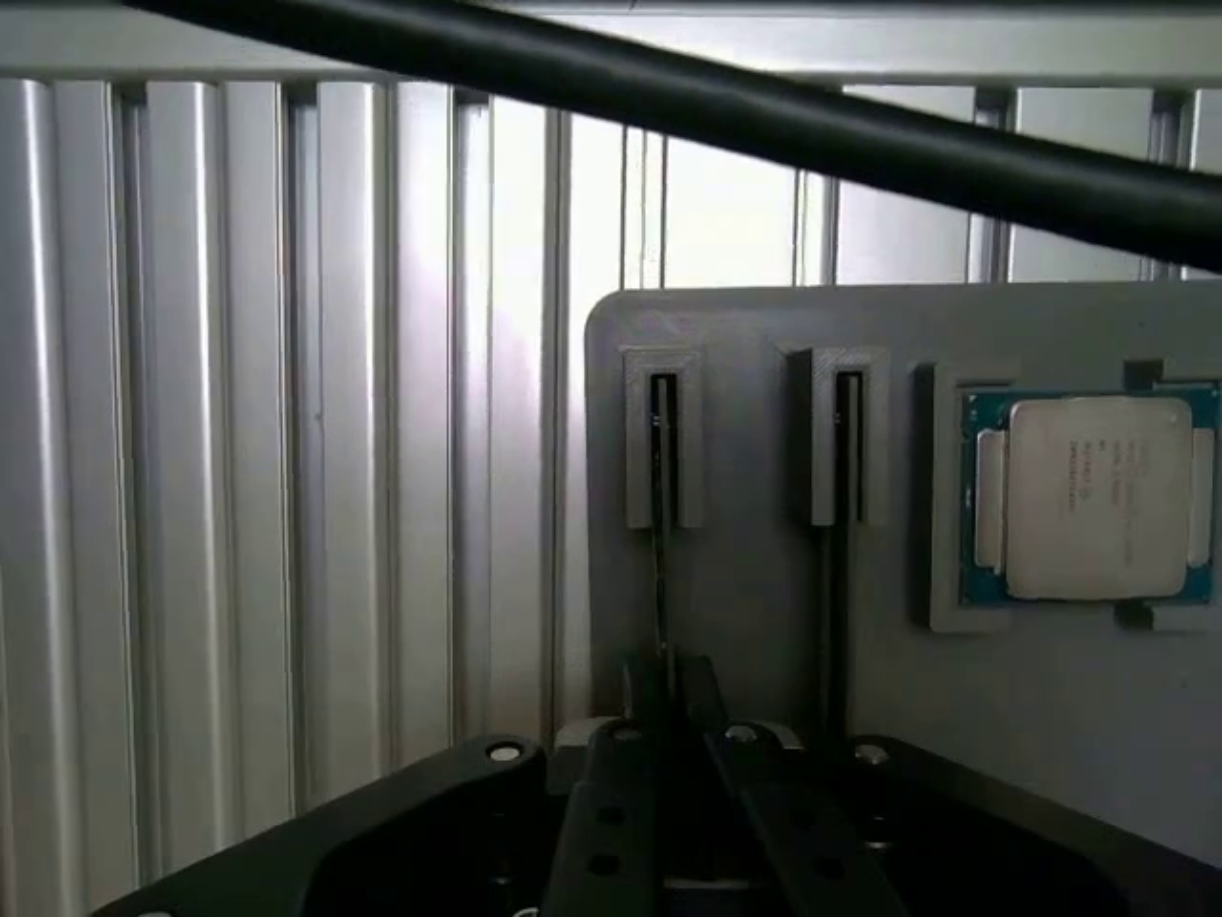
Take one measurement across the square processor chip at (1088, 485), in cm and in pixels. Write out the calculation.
Real size ≈ 4.3 cm
Edges: (1088, 397), (1090, 601)
Size in pixels = √((1090 - 1088)² + (601 - 397)²) = 204 px
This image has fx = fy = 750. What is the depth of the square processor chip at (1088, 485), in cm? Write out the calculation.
Depth = focal length × real size / size in pixels = 750 × 4.3 / 204 = 15.8 cm
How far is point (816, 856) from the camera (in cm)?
7.6
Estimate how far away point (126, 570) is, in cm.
18.3
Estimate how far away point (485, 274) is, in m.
0.176
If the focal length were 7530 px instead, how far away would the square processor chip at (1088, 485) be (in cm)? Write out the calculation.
Depth = focal length × real size / size in pixels = 7530 × 4.3 / 204 = 158.7 cm
